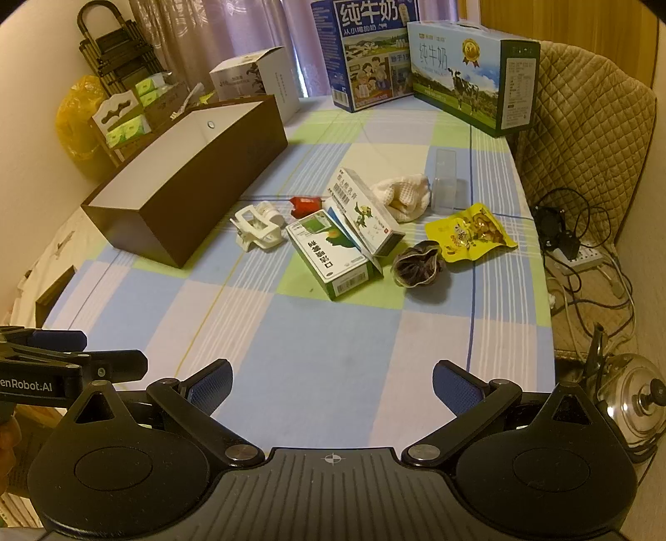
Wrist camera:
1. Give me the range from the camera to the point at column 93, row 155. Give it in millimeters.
~1213 millimeters.
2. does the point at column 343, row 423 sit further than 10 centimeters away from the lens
Yes.
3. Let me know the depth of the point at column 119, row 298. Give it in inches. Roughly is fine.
~16 inches.
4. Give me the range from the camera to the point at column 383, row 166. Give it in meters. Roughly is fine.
~0.48 meters.
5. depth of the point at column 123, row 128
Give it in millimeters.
~1024 millimeters.
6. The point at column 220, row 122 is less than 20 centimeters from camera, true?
No.
